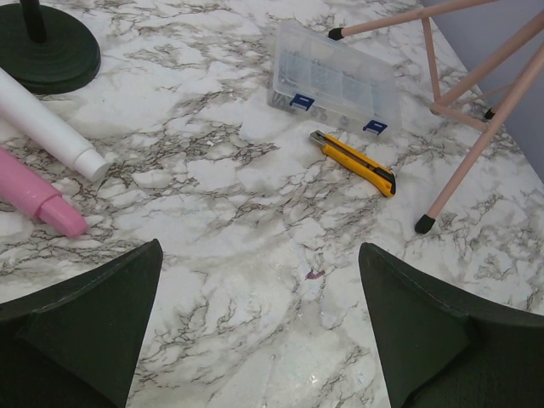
Right now, the round-based mic holder located at [42, 51] is 359mm from the gripper tips.
Depth-wise, along the approach, the pink mic located at [34, 201] lies in front of the fingers by 103mm.
Measured left/right from the fingertips, the pink mic located at [34, 201] sits 197mm left.
